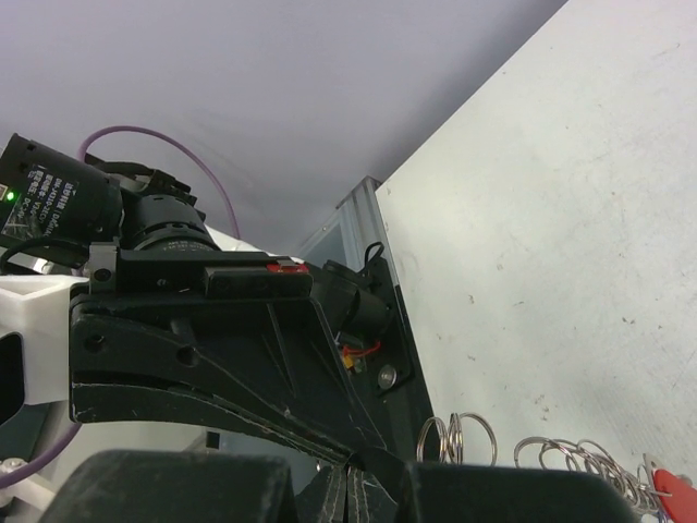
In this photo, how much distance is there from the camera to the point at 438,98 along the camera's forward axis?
2.289 feet

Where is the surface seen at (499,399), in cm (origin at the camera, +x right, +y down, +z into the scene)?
(14.5, 13.2, 40.5)

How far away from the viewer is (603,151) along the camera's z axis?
0.403 meters

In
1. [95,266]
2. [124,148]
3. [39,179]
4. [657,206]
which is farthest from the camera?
[124,148]

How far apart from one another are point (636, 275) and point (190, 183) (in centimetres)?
67.3

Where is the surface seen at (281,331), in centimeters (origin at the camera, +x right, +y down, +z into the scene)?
(-2.6, 2.9, 17.5)

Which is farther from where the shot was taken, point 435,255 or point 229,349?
point 435,255

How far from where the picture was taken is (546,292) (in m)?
0.403

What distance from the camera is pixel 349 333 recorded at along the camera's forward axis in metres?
0.524

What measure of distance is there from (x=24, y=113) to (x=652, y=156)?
2.619 ft

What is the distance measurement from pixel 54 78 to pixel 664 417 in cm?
79.2

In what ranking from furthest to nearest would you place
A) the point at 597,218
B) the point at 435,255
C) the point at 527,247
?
the point at 435,255, the point at 527,247, the point at 597,218

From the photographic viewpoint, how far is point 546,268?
16.18 inches

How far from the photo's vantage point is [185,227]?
8.33 inches

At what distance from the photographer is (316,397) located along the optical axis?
0.156 m

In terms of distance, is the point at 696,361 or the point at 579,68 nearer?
the point at 696,361

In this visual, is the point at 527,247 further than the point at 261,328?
Yes

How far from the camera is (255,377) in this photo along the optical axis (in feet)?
0.504

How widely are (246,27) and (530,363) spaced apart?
0.544m

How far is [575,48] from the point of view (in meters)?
0.468

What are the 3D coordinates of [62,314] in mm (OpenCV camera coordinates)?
(-106, 20, 158)

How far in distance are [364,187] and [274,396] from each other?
23.45 inches

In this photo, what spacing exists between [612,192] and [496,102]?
21.4 centimetres
